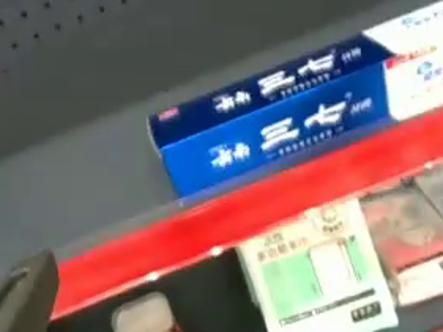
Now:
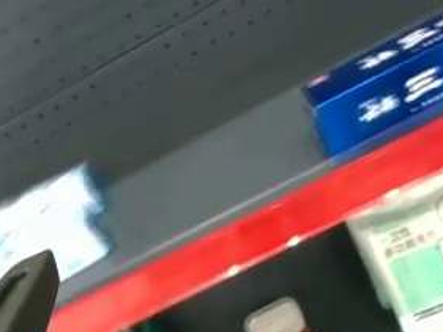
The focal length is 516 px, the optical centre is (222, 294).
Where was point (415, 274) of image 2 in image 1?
[284, 280]
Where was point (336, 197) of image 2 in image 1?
[185, 239]
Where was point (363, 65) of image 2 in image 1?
[217, 104]
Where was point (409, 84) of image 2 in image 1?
[264, 132]
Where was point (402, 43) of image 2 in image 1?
[261, 85]
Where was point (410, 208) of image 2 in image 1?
hidden
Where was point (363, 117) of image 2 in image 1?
[214, 161]
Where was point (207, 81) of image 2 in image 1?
[68, 65]
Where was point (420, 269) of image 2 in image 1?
[289, 276]
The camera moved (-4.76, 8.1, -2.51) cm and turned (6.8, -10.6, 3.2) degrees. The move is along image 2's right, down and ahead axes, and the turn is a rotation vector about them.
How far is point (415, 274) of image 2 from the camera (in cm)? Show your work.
In image 1: (284, 280)
Lens distortion: small
With the camera's turn undone = (284, 280) rotated by (-6.8, 10.6, -3.2) degrees = (386, 336)
Parallax in y = 336 - 274 = 62 px
Pixels from centre = 336 - 294 = 42 px
Depth = (focal length * move down - pixels from centre * move ahead) / parallax = (516 * 8.1 - 42 * (-2.51)) / 62 = (4179.6 - (-105.42)) / 62 = 4285.02 / 62 = 69.1 cm
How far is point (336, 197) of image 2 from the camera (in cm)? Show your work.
In image 1: (185, 239)
Lens distortion: small
With the camera's turn undone = (185, 239) rotated by (-6.8, 10.6, -3.2) degrees = (279, 300)
Parallax in y = 300 - 197 = 103 px
Pixels from centre = 300 - 294 = 6 px
Depth = (focal length * move down - pixels from centre * move ahead) / parallax = (516 * 8.1 - 6 * (-2.51)) / 103 = (4179.6 - (-15.06)) / 103 = 4194.66 / 103 = 40.7 cm
